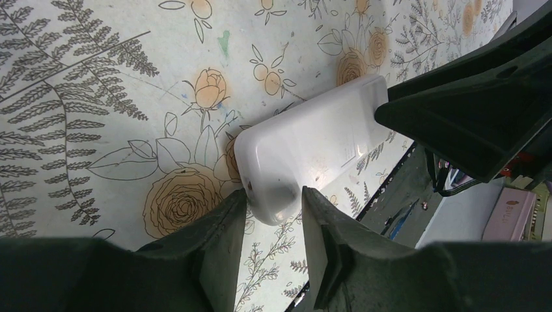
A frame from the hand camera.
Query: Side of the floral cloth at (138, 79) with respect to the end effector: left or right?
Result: left
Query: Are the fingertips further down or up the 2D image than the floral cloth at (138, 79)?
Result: down
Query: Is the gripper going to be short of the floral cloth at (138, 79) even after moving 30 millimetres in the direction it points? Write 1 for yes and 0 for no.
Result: 0
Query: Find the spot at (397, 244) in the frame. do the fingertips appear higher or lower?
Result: higher
